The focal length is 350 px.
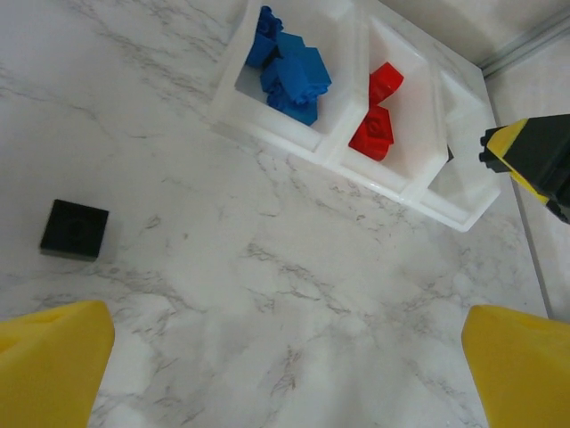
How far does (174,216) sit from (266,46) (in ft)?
0.62

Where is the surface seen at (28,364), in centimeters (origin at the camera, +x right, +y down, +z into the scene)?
(-5.0, 2.9, 6.7)

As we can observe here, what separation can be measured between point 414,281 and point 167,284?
288 mm

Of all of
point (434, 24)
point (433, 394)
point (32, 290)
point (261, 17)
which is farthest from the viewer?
point (434, 24)

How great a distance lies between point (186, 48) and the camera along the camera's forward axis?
32.9cm

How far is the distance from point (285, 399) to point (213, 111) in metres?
0.24

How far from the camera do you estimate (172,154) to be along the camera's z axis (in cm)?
28.9

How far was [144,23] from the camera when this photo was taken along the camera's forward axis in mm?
311

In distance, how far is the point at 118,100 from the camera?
0.909 feet

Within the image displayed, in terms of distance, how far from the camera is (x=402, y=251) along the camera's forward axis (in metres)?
0.41

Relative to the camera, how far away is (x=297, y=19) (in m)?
0.38

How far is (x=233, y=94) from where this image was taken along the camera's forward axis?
11.24 inches

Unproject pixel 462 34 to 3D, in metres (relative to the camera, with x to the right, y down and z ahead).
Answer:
(0.351, -0.350, 0.678)

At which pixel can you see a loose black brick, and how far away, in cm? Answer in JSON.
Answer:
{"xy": [75, 230], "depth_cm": 21.3}

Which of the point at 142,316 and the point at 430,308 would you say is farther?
the point at 430,308

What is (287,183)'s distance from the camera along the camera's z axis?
0.35m

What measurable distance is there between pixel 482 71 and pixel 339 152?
2.049 ft

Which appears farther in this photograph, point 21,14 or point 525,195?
point 525,195
